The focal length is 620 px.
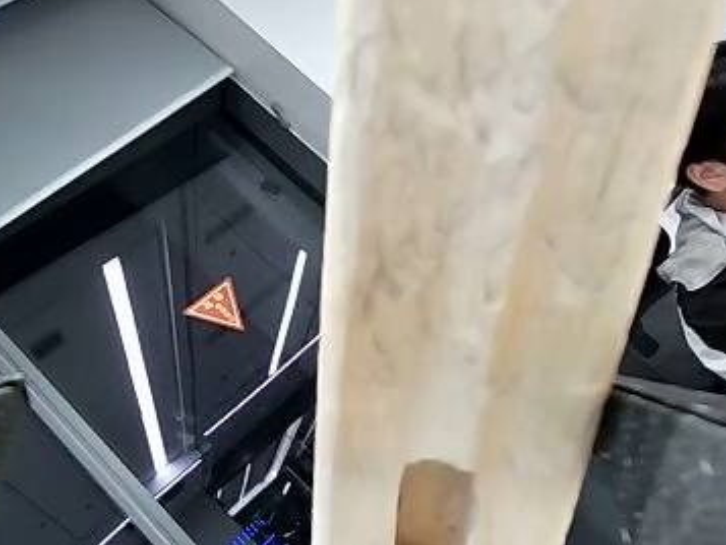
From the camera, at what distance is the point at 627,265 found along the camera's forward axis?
0.250ft

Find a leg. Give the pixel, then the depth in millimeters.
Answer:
(505,236), 73 millimeters

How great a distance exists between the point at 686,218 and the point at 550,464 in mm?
1129

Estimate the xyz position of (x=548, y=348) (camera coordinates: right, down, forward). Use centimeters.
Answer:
(2.2, 0.9, 7.7)

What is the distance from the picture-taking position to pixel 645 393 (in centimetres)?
7.5

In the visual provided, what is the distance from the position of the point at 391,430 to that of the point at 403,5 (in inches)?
1.91

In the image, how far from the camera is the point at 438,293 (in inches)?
2.93

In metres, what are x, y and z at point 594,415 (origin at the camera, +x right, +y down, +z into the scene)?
(0.029, 0.018, 0.078)

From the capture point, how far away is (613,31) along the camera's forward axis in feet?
0.236

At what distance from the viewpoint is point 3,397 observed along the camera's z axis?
0.079m

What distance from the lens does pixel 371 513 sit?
0.080m

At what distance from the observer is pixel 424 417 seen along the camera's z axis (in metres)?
0.077

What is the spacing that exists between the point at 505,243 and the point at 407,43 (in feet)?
0.080

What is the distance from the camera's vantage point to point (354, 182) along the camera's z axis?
7.2 centimetres
